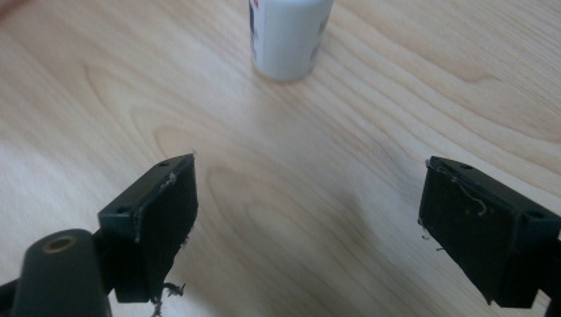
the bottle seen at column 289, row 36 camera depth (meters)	0.11
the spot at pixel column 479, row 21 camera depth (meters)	0.16
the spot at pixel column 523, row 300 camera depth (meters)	0.07
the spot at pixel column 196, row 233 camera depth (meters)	0.11
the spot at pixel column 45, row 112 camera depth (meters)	0.12
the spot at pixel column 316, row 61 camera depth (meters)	0.14
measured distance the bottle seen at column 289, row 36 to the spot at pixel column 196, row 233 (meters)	0.08
